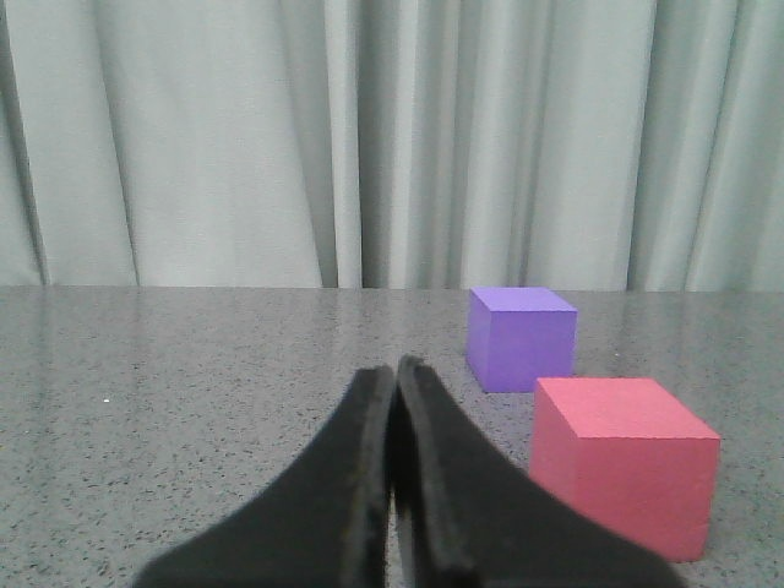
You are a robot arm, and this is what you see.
A gripper closing on the purple cube at x=521, y=327 needs an opening of about 7.8 cm.
From the viewpoint of this photo, the pink-red cube at x=621, y=452 is 24.5 cm away.
The camera sees the purple cube at x=521, y=327 at a depth of 40.8 cm.
